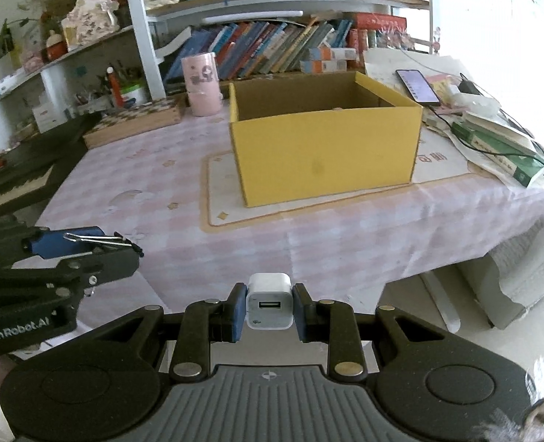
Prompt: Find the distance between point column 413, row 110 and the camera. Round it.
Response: 29 cm

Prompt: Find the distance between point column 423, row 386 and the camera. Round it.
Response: 5 cm

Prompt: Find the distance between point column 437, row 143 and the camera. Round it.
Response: 46 cm

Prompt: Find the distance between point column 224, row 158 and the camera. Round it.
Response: 47 cm

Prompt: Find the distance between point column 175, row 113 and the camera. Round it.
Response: 63 cm

